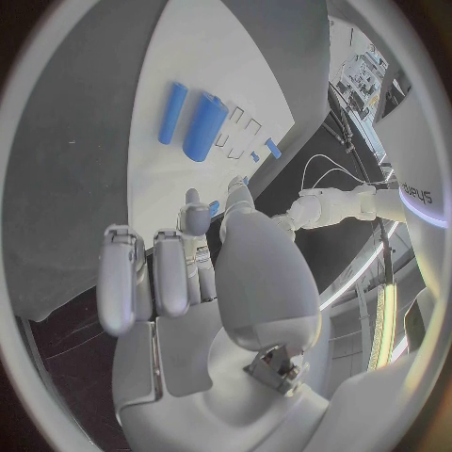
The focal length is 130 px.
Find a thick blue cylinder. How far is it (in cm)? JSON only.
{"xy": [211, 113], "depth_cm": 10.8}
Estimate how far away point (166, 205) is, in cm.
23.0
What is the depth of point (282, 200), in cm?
74.7
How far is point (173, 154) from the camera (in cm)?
15.2
